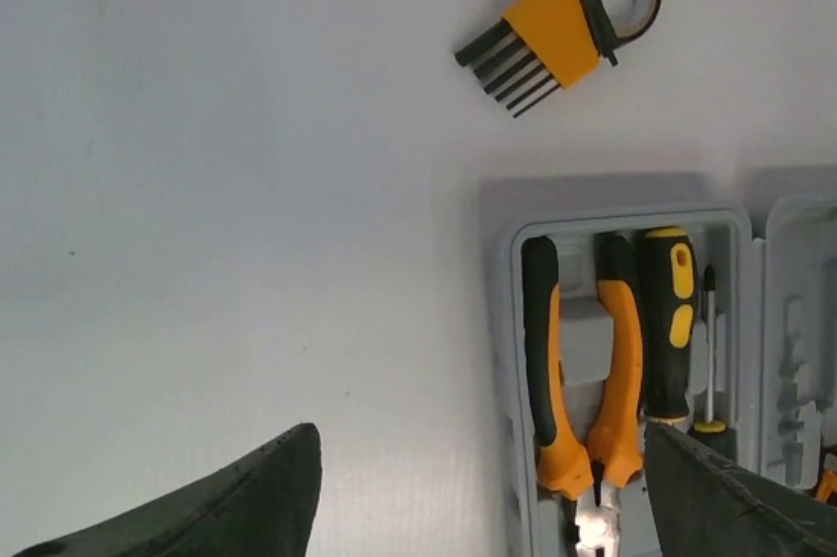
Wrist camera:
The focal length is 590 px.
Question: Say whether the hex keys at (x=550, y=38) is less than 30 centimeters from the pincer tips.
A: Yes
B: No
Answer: A: Yes

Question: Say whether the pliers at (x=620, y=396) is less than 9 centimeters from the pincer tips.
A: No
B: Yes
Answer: A: No

